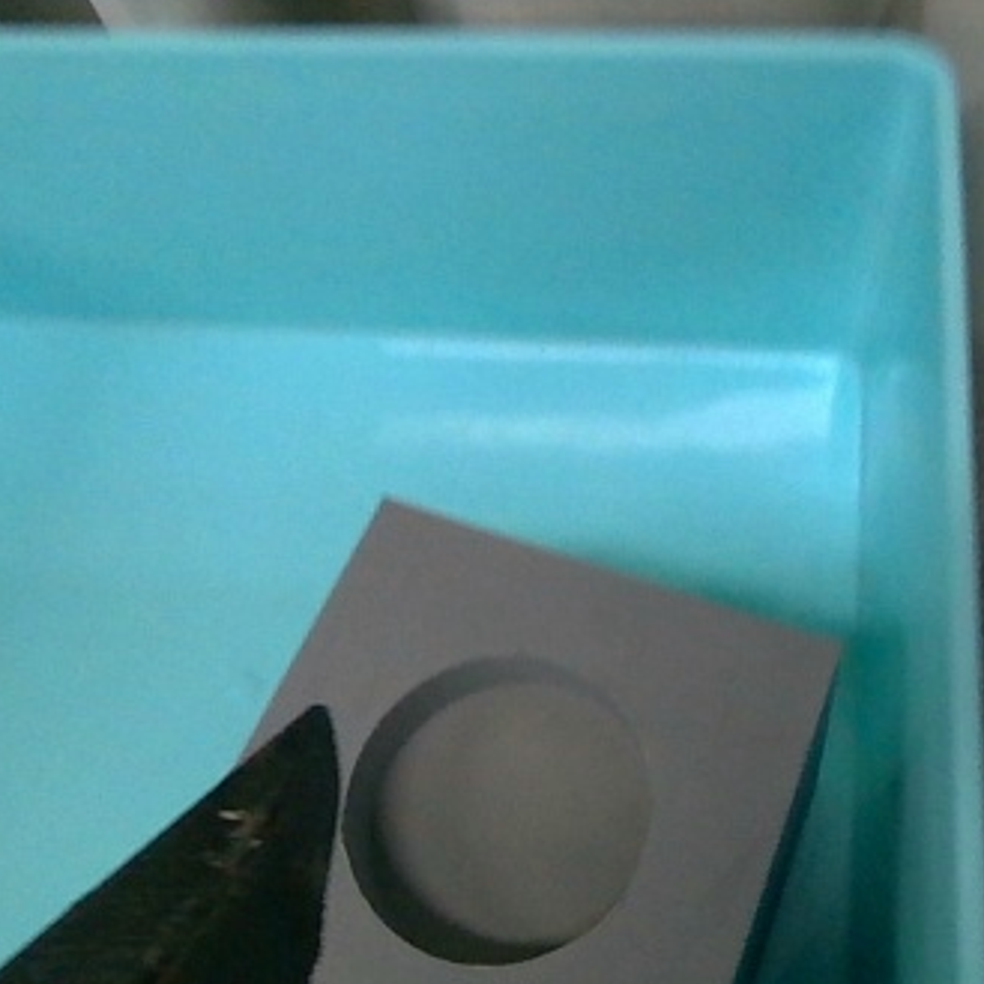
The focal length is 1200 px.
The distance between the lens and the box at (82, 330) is 35 centimetres.
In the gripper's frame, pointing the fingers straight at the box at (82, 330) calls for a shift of 17 centimetres to the left and 7 centimetres down.
